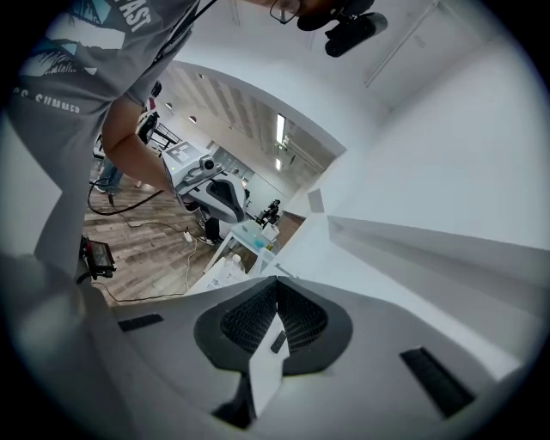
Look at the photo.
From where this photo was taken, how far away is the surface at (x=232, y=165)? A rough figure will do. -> 536 cm.
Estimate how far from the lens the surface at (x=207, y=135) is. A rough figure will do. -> 493 cm.
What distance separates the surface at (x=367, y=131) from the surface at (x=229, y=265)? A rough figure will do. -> 163 cm.
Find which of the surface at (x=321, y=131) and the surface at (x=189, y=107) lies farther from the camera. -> The surface at (x=189, y=107).
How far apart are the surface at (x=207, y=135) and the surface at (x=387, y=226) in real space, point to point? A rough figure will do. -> 688 cm.
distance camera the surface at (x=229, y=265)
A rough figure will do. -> 62 cm.
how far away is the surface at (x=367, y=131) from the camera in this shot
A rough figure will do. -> 100 cm.
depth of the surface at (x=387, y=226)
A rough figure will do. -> 40 cm.
